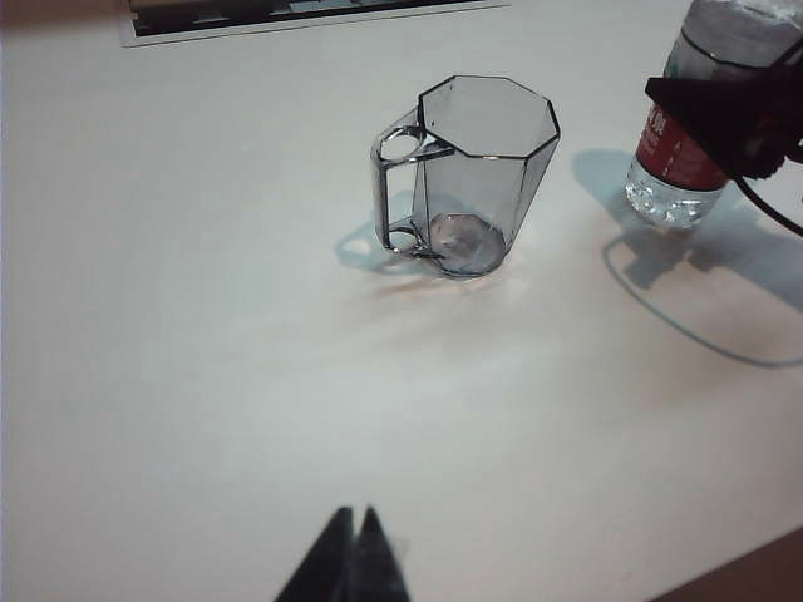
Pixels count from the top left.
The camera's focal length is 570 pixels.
> In the direction the gripper is pointing, how far off is the smoky mug in m? Format: JSON
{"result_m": 0.24}
> Find: distance between gripper tips and the bottle. [m] Format: JSON
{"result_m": 0.36}
> Where's the smoky mug relative to the claw, left or right? Format: JSON
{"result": "right"}
